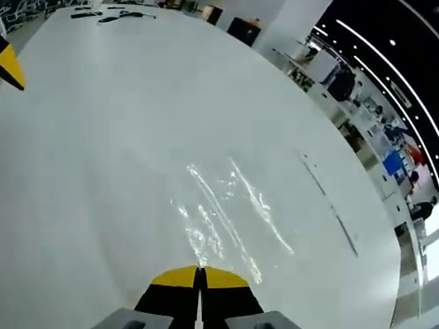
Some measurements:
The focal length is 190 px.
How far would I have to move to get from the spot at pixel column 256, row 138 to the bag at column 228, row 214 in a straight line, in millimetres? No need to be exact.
182 mm
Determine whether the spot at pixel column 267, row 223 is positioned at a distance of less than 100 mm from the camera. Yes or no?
No
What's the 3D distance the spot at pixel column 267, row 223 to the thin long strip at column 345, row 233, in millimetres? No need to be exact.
251 mm
